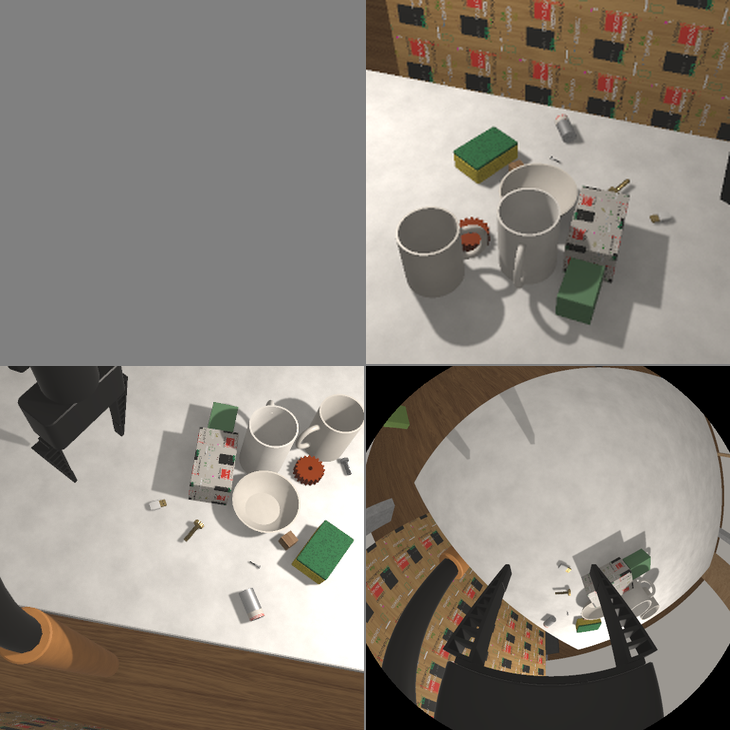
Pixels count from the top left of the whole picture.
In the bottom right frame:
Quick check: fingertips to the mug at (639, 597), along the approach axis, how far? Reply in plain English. Approximately 38 millimetres.
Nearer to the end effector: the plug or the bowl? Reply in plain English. It would be the plug.
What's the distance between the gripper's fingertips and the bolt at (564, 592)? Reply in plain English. Looks like 207 millimetres.
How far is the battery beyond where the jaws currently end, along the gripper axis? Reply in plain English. Approx. 94 millimetres.
